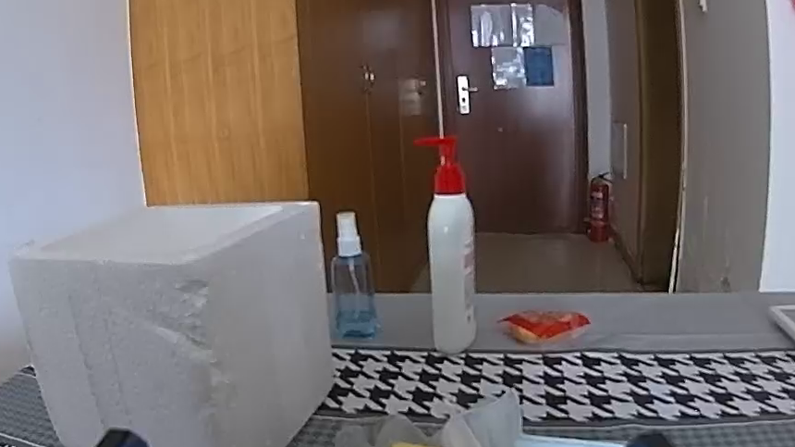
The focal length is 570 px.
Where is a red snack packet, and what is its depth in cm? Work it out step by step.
Position in the image: (530, 326)
Edge pixels: (504, 327), (583, 327)
Size in the image = 583 - 504 = 79 px
Actual size: about 7.9 cm
Depth = focal length * actual size / size in the image = 570 * 7.9 / 79 = 57.0 cm
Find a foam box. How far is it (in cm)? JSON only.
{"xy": [180, 326], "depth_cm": 30.3}
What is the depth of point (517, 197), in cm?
395.4
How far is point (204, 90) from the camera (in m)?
1.603
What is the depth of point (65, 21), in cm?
131.0
